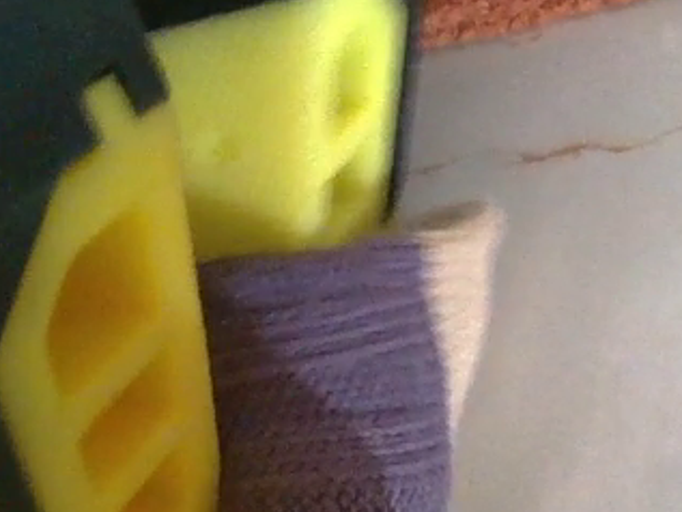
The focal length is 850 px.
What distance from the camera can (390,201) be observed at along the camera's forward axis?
3.74 inches

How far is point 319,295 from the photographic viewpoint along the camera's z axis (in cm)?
7.9

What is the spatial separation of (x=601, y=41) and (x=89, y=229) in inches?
3.41

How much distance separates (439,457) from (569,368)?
0.031m

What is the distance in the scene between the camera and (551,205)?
114mm

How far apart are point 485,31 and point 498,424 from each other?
2.11 inches

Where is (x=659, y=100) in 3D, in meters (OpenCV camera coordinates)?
(0.040, -0.019, 0.112)

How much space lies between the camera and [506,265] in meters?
0.115

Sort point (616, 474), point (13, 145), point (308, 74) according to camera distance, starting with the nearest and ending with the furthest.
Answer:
point (13, 145)
point (308, 74)
point (616, 474)

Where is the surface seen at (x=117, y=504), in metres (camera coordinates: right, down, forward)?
(-0.017, 0.019, 0.061)

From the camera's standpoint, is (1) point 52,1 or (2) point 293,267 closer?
(1) point 52,1

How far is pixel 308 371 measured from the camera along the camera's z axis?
0.080 metres

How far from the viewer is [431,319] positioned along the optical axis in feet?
0.273

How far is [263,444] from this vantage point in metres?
0.080

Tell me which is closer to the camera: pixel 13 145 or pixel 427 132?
pixel 13 145

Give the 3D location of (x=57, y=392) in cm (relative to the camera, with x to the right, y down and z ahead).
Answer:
(-1.8, 0.9, 5.2)

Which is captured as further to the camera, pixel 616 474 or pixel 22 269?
pixel 616 474

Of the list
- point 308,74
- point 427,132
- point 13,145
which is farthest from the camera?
point 427,132

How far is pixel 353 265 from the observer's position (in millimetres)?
80

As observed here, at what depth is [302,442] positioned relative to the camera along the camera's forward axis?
3.15 inches

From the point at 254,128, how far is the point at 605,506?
2.47 inches

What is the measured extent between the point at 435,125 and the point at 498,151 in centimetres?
1.0

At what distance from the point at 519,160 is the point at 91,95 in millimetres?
79
